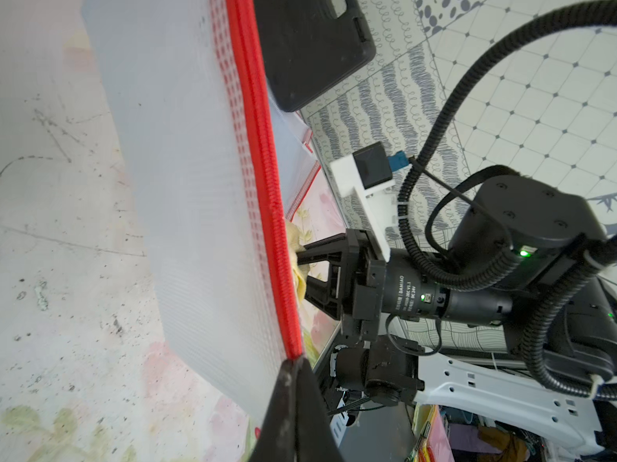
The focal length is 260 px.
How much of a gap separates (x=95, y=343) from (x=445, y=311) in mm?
308

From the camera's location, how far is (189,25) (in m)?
0.08

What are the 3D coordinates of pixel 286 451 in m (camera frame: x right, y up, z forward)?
(-0.005, -0.047, 0.061)

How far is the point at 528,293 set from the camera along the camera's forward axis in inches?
8.30

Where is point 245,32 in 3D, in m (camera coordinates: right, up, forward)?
(-0.016, 0.046, 0.064)

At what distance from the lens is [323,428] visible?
6.6cm

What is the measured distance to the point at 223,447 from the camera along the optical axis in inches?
11.84

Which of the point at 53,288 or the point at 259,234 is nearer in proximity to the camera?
the point at 259,234

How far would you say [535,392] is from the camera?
0.37 meters

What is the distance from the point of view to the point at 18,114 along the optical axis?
21.5cm

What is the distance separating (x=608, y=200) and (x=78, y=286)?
742 millimetres

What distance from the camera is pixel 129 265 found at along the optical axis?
0.26 meters

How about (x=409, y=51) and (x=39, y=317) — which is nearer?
(x=39, y=317)

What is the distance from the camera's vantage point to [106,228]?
9.86 inches

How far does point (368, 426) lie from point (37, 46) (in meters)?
0.69

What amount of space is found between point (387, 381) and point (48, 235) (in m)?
0.43

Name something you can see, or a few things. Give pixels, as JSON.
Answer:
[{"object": "bag", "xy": [189, 180]}]

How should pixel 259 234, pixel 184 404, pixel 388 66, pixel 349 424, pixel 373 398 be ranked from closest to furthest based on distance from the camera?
pixel 259 234 → pixel 184 404 → pixel 373 398 → pixel 349 424 → pixel 388 66
